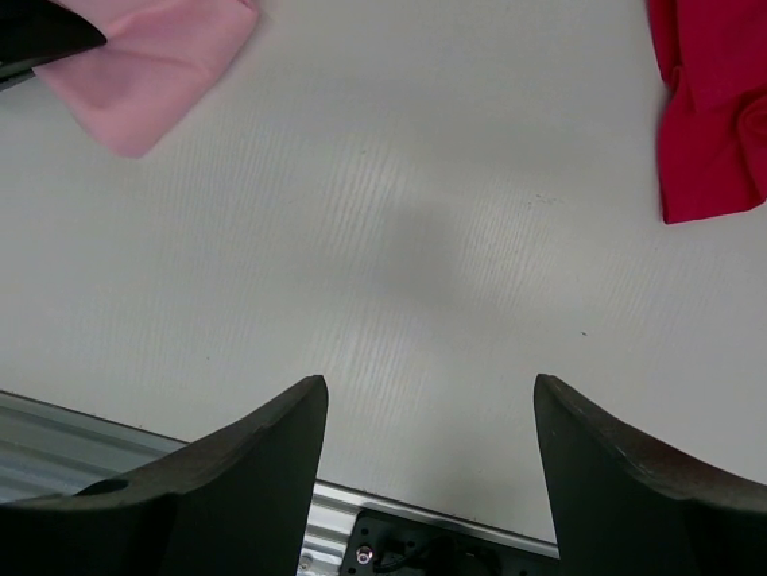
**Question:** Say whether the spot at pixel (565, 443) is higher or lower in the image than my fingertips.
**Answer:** Lower

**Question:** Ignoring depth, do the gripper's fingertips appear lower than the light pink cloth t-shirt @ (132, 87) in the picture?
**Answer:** Yes

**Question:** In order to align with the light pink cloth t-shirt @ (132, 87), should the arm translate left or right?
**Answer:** Left

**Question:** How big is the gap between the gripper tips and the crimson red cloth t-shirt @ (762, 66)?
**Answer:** 33.7 centimeters

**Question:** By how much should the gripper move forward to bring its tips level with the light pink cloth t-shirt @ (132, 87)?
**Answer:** 26.1 centimeters

